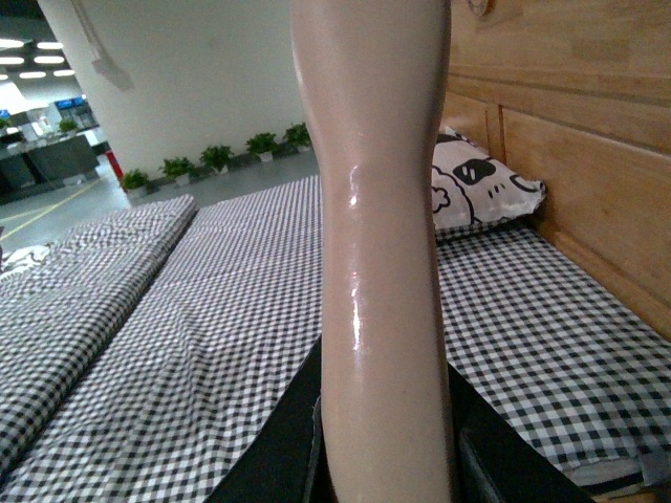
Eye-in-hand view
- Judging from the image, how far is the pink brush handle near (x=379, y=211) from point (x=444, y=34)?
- ~5.0cm
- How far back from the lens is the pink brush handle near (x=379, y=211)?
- ~8.3cm
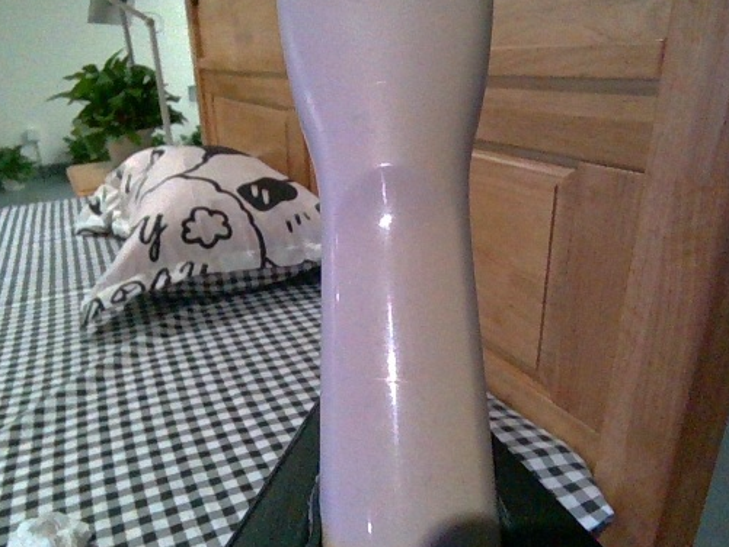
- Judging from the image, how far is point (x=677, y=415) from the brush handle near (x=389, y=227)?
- ~41.4cm
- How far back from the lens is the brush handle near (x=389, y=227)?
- ~8.5cm
